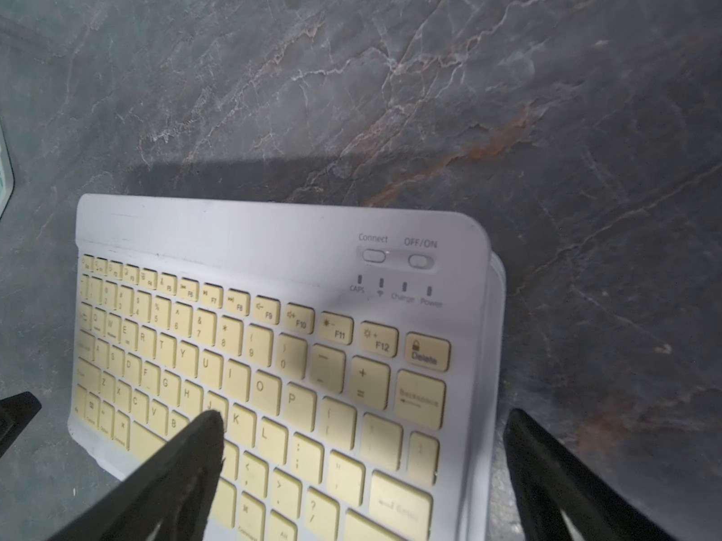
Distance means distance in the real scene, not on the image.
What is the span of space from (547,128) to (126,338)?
21.5cm

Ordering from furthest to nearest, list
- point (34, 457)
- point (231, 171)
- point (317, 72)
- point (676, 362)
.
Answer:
point (34, 457) → point (231, 171) → point (317, 72) → point (676, 362)

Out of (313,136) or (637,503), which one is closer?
(637,503)

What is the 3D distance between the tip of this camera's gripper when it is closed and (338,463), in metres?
0.01

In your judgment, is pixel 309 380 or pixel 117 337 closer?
pixel 309 380

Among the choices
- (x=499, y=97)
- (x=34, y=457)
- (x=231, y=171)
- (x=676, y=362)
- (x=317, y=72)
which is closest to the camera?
(x=676, y=362)

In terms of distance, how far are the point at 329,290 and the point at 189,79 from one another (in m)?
0.18

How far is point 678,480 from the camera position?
0.09 meters

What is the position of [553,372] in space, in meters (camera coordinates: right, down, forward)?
(0.068, 0.034, 0.108)

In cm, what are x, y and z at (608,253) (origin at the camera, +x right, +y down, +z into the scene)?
(8.3, -0.5, 10.0)

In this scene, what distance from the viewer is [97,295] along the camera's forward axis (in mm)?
178

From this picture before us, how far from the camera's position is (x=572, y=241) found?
4.11 inches

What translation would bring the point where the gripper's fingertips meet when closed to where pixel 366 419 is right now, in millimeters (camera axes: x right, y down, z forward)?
(0, -5, -1)

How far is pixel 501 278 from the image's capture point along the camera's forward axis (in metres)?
0.11

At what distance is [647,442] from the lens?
0.317 feet

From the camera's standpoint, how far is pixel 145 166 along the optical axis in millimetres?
219

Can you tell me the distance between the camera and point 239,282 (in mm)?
123

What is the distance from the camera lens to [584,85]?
102 millimetres

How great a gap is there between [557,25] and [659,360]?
11.1 cm

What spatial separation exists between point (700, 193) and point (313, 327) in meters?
0.13

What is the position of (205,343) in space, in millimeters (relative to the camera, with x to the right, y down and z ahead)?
(-66, 29, 131)

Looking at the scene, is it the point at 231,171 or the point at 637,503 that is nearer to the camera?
the point at 637,503

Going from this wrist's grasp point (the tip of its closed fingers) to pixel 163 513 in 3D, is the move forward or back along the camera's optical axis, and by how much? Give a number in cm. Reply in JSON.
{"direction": "back", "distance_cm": 2.3}

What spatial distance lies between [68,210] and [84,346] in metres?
0.16

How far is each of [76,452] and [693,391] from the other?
1.336 feet

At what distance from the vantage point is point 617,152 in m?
0.10

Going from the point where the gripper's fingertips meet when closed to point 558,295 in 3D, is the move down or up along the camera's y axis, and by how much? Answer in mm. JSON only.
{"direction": "up", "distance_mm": 40}
